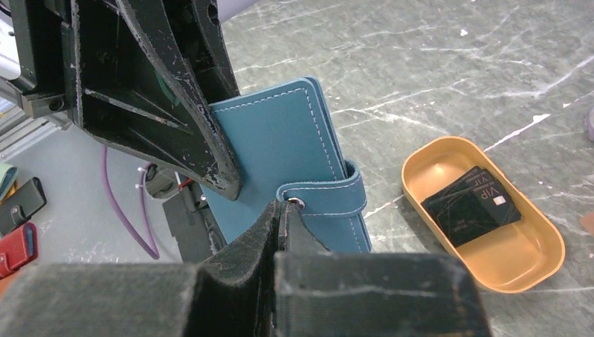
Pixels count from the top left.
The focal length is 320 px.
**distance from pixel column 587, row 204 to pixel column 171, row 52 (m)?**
0.475

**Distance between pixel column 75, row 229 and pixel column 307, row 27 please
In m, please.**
0.566

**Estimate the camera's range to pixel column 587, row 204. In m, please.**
0.377

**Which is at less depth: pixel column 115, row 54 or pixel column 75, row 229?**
pixel column 115, row 54

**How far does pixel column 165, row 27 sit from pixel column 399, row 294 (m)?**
0.128

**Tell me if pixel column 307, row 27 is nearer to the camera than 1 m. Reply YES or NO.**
YES.

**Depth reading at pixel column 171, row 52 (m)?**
0.125

